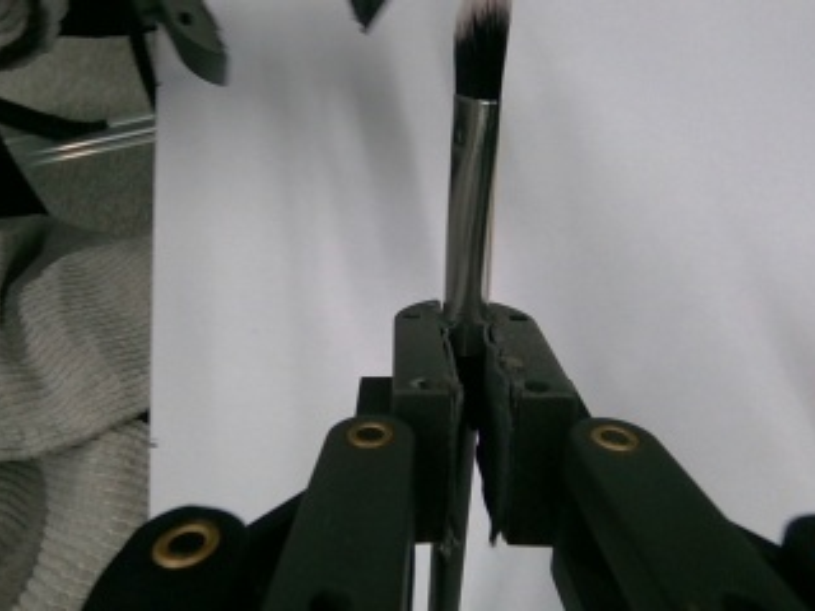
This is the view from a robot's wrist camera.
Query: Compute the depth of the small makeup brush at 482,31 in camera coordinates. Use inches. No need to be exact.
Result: 3 inches
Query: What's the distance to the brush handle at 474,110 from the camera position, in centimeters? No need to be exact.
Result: 8 centimeters
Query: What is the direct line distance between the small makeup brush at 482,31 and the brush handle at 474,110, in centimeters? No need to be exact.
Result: 1 centimeter
